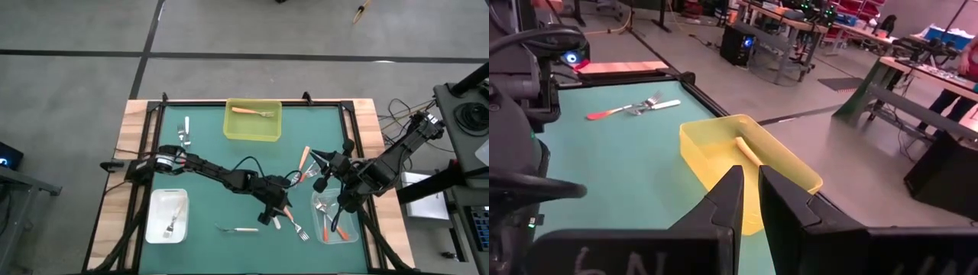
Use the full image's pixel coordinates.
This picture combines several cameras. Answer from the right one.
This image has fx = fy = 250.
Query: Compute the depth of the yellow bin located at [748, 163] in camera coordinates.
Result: It's 566 millimetres away.
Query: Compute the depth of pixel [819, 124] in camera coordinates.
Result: It's 2792 millimetres away.
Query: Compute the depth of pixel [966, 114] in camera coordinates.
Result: It's 2307 millimetres away.
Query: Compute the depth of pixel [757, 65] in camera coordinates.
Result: It's 3695 millimetres away.
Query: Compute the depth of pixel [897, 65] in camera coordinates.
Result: It's 2465 millimetres away.
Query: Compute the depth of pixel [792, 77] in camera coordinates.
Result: It's 3869 millimetres away.
